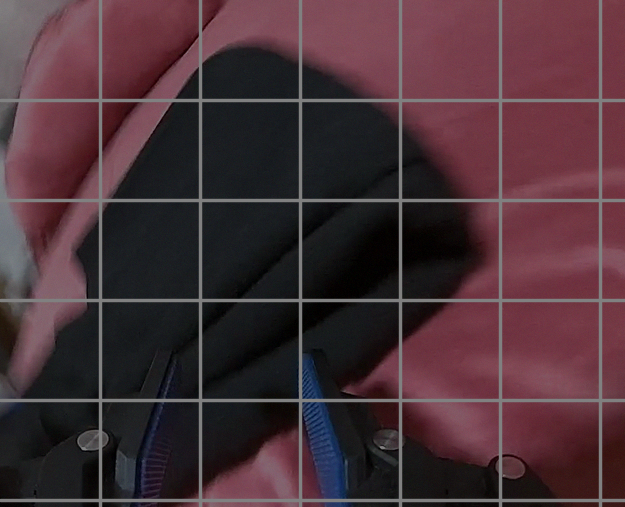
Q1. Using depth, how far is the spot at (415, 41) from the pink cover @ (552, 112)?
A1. 12.4 cm

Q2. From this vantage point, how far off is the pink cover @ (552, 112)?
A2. 14.8 cm

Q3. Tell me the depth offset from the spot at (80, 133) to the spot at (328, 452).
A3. -83.3 cm

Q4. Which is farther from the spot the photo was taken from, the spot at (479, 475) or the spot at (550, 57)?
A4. the spot at (550, 57)

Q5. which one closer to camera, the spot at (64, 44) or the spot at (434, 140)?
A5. the spot at (434, 140)

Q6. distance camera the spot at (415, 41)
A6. 23.8 cm

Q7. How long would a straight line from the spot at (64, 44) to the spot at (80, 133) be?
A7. 29.0 cm

